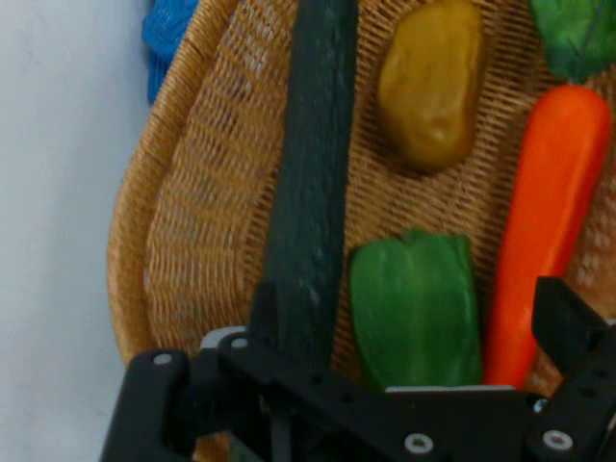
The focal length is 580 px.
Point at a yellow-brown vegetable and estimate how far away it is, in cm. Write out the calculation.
Position in the image: (429, 81)
Edge pixels: (379, 76), (479, 91)
Size in pixels = sqrt((479 - 379)^2 + (91 - 76)^2) = 101 px
True size ≈ 5.5 cm
Depth = focal length * true size / size in pixels = 580 * 5.5 / 101 = 31.6 cm
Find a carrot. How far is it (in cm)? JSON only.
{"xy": [550, 203], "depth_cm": 29.8}
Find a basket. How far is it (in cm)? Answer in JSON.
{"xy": [193, 241], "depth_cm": 36.8}
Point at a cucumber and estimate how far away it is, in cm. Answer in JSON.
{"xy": [314, 173], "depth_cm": 28.2}
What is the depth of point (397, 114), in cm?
32.1
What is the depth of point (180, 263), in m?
0.360
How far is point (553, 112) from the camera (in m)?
0.300
